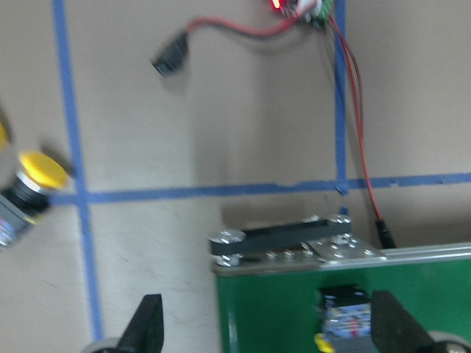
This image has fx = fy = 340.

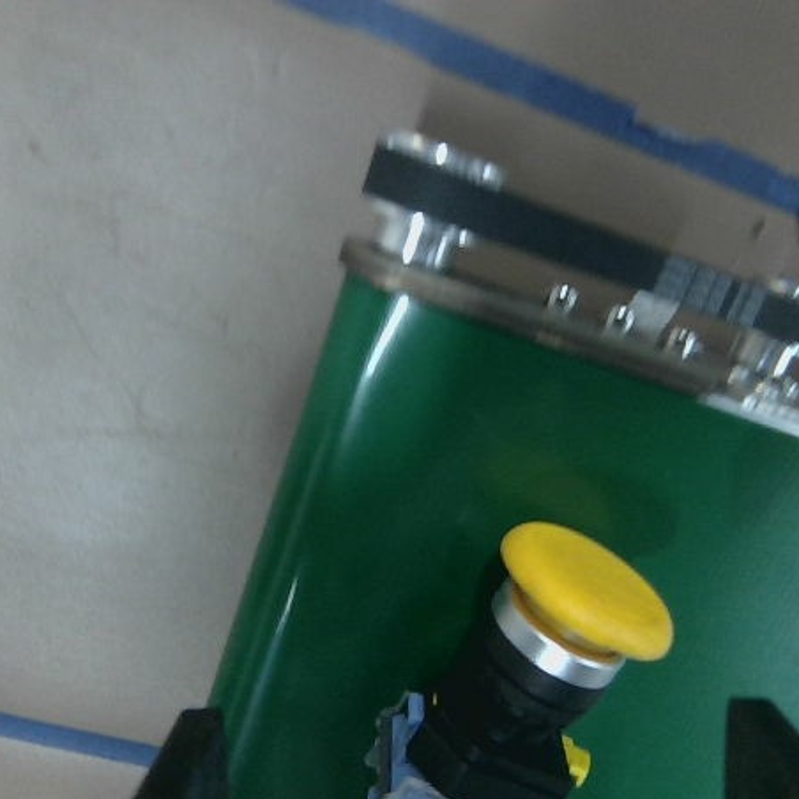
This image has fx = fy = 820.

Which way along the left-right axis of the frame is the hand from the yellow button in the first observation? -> right
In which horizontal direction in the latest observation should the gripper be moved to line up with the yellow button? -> right
